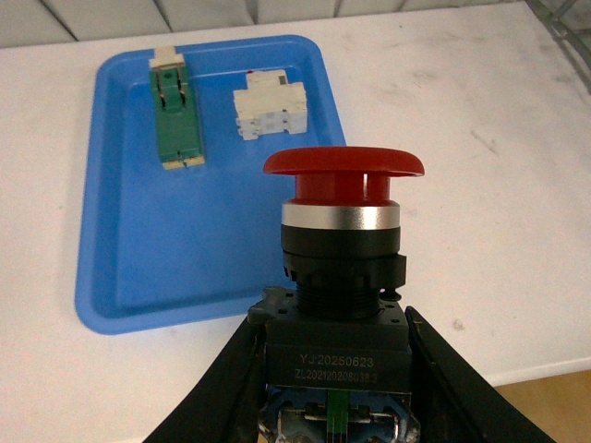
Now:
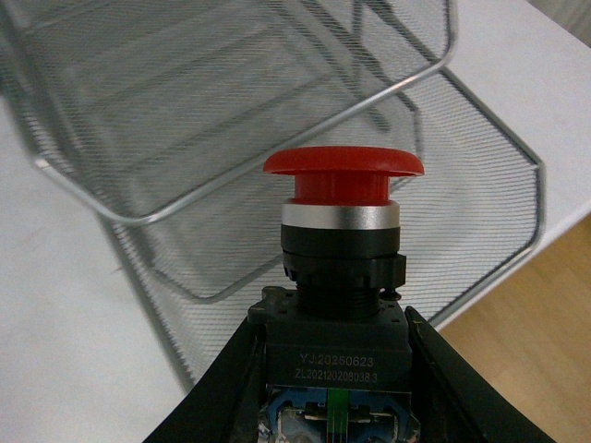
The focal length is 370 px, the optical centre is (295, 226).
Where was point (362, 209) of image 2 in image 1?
moved
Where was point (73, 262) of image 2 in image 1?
hidden
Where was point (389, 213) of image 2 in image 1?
moved
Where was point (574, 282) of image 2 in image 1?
out of view
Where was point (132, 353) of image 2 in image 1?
[424, 251]
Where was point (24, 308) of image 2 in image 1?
hidden
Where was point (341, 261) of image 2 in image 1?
moved
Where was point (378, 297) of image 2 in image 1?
on the gripper
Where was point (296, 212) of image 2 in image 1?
moved
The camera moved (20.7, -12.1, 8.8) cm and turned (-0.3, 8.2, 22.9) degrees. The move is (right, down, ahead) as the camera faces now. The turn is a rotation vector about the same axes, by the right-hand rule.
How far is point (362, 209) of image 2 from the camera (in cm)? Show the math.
Same point in image 1: it moved, so can't triangulate
Estimated depth ≈ 8.3 cm
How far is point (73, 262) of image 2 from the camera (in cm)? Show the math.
Same point in image 1: hidden, so can't triangulate
Estimated depth ≈ 32.6 cm
